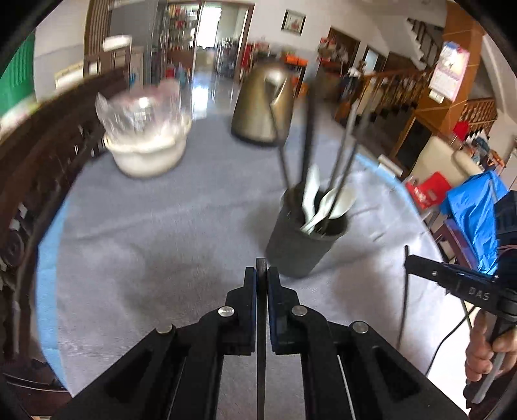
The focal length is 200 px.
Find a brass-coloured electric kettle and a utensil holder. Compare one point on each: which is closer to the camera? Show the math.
Brass-coloured electric kettle: pixel (266, 99), depth ≈ 38.9 cm
Utensil holder: pixel (293, 251), depth ≈ 21.5 cm
Compare the depths: 21.5 < 38.9
Closer: utensil holder
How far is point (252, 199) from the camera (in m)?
0.349
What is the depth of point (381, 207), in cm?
41.6
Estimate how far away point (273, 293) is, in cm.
9.1
